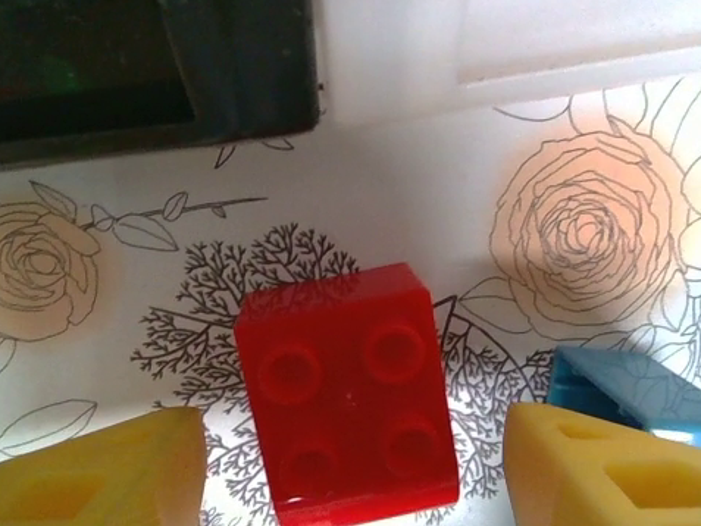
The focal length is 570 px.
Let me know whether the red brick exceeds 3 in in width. No
